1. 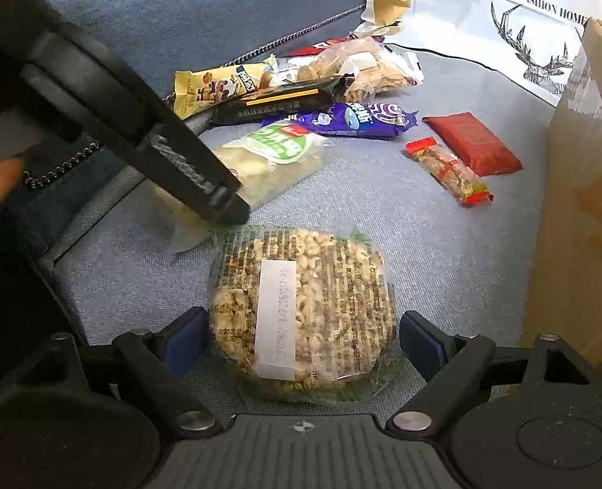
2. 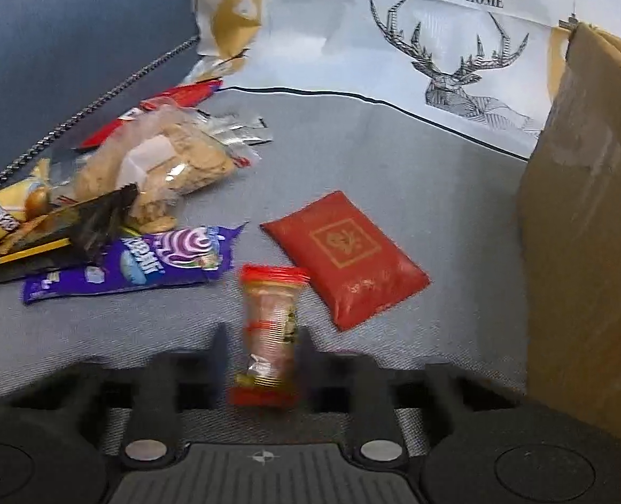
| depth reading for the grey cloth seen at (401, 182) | 24.6 centimeters |
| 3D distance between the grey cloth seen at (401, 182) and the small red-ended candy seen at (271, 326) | 15.3 centimeters |
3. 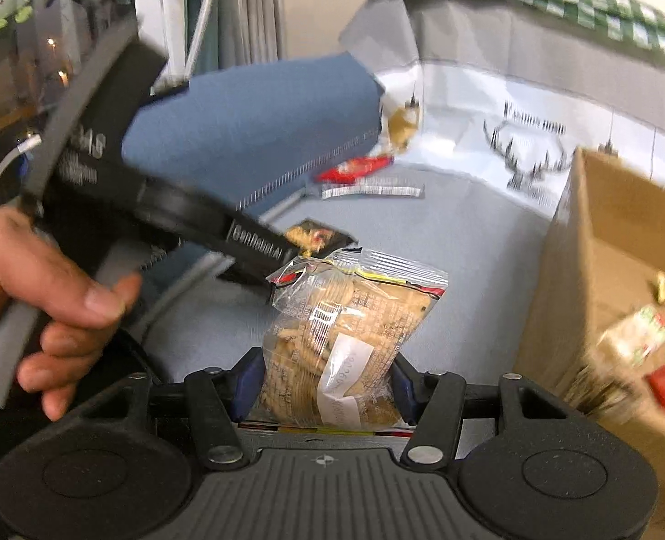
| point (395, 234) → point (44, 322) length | 33.0 centimeters |
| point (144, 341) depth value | 24.8 centimeters |
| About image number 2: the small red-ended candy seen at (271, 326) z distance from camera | 12.8 centimeters |
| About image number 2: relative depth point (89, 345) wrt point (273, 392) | 3.9 centimeters |
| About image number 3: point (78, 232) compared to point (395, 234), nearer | point (78, 232) |
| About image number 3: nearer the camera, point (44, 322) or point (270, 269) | point (44, 322) |
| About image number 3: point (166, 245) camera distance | 16.3 centimeters |
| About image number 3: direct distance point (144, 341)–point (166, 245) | 13.2 centimeters |
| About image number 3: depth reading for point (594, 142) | 44.0 centimeters |
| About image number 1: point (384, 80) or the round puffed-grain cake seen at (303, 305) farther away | point (384, 80) |
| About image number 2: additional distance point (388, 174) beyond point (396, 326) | 7.1 centimeters |
